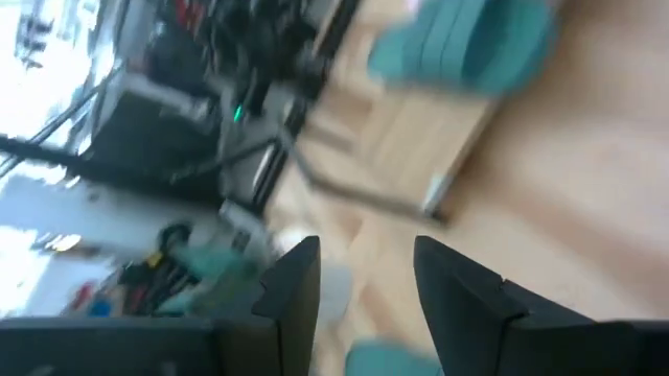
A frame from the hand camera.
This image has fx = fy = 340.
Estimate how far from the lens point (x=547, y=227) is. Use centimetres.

30.0 cm

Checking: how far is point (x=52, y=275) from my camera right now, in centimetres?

368.6 cm

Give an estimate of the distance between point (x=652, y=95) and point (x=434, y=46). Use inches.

7.1 in

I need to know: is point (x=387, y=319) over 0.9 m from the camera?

No

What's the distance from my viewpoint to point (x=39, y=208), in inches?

144.6 in

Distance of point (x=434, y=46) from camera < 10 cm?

No

